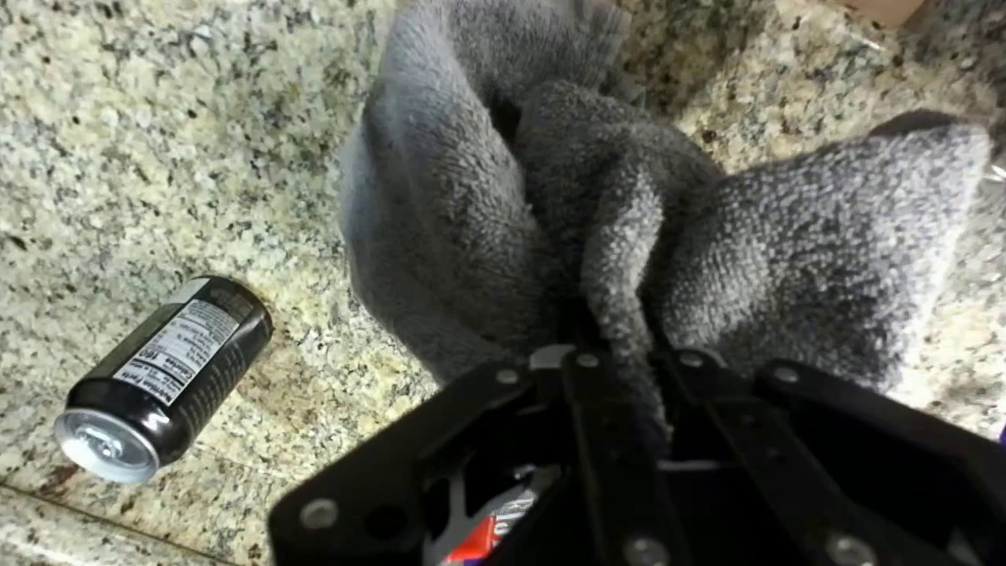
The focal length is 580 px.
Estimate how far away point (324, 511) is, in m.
0.08
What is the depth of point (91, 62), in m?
0.32
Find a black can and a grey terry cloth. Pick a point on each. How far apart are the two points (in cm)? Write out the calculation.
Black can: at (145, 399), depth ≈ 29.6 cm
Grey terry cloth: at (655, 234), depth ≈ 14.3 cm
Gap in the image plane ≈ 23.3 cm
Depth gap = 29.6 - 14.3 = 15.3 cm
Straight-line distance = sqrt(gap in the image plane^2 + depth gap^2) = sqrt(23.3^2 + 15.3^2) = 27.9 cm
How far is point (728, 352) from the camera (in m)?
0.14
